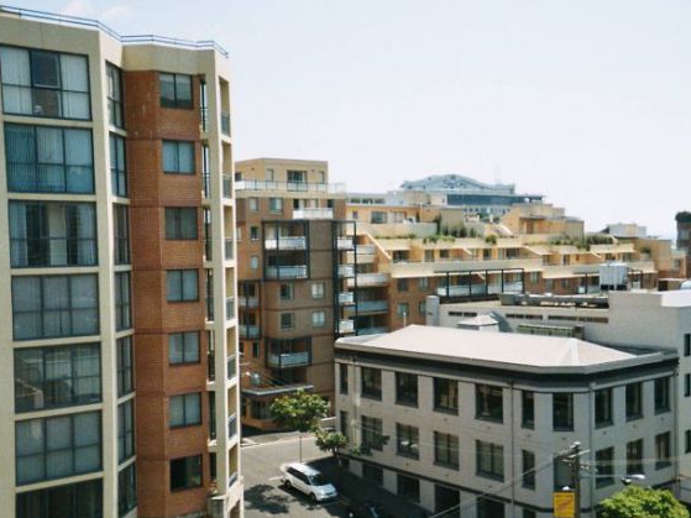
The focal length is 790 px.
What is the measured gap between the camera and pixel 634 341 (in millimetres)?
46647

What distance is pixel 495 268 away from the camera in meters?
79.6

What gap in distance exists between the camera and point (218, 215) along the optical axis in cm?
2961

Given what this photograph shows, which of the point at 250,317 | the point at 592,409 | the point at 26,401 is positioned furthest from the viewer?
the point at 250,317

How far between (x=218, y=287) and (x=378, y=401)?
71.1 feet

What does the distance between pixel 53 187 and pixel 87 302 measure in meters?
3.84

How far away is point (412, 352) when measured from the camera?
1835 inches

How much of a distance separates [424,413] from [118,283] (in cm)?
2366

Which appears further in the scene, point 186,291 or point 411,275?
point 411,275

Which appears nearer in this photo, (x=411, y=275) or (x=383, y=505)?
(x=383, y=505)

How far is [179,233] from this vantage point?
28.8 meters

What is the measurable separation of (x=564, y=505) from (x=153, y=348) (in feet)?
50.7

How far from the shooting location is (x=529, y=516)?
39543mm

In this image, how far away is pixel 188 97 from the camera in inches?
1148

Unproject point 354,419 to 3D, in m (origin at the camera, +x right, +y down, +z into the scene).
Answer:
(0.56, 10.33, 50.47)

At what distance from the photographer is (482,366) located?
4248 cm

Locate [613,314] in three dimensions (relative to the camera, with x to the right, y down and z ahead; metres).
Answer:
(16.30, 3.38, 47.62)

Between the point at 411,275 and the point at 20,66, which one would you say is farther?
the point at 411,275

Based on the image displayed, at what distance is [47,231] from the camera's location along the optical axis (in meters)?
25.3

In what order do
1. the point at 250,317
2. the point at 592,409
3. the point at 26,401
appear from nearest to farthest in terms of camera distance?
1. the point at 26,401
2. the point at 592,409
3. the point at 250,317

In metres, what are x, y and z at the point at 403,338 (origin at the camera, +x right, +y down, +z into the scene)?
(3.76, 5.12, 50.91)

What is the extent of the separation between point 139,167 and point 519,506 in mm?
25509

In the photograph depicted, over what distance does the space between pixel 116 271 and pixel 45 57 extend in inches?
284
